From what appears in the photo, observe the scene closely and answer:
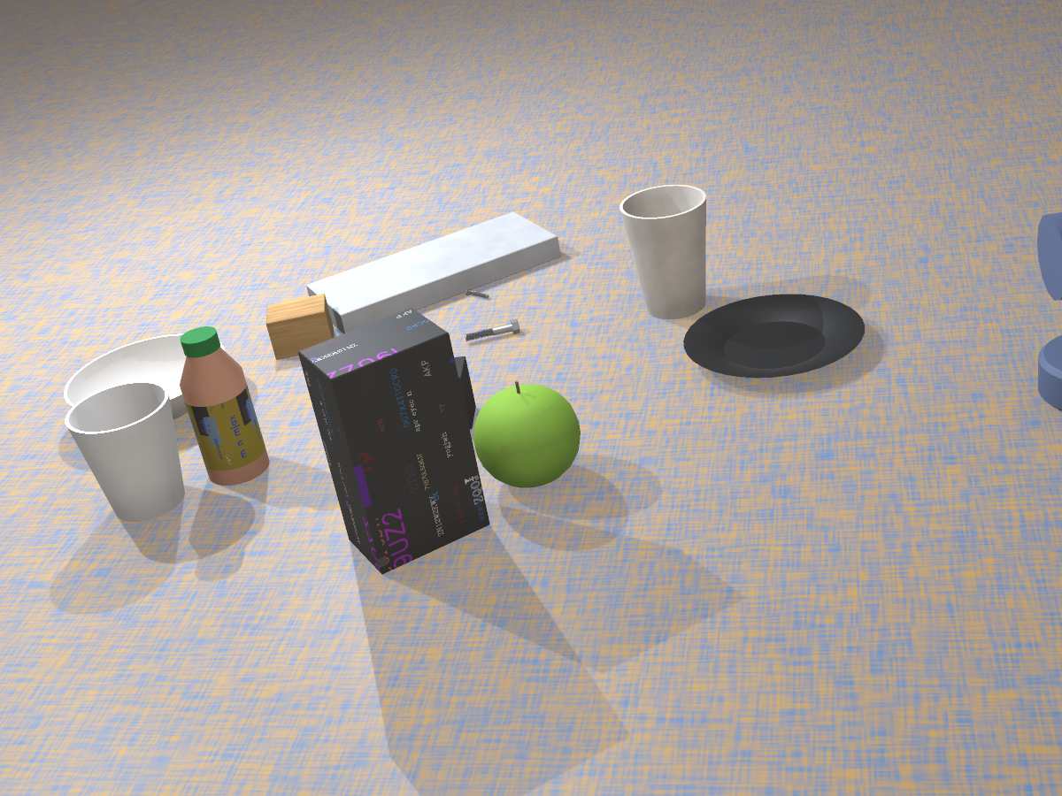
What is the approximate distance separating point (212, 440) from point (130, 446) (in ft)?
0.242

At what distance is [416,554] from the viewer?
42.64 inches

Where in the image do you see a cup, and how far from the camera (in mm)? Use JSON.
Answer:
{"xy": [132, 450], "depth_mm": 1159}

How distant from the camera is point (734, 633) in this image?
3.114 ft

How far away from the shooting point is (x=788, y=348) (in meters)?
1.266

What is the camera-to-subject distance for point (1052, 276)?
1079mm

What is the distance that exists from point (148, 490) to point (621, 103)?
99.4cm

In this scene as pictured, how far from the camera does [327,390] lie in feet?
3.327

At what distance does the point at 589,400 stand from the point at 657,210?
22.7cm

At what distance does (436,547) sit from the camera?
1090 millimetres

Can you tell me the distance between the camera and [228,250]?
1.708 m

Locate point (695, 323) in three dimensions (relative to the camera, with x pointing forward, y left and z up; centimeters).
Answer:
(131.4, -14.8, 6.7)

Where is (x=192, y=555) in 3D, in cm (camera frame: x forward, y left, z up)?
(114.0, 26.4, -12.3)

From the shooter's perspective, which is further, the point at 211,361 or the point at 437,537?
the point at 211,361

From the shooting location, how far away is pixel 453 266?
58.81 inches

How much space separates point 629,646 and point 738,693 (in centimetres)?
8.8

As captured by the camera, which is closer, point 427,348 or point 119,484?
point 427,348

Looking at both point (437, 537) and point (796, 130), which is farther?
point (796, 130)
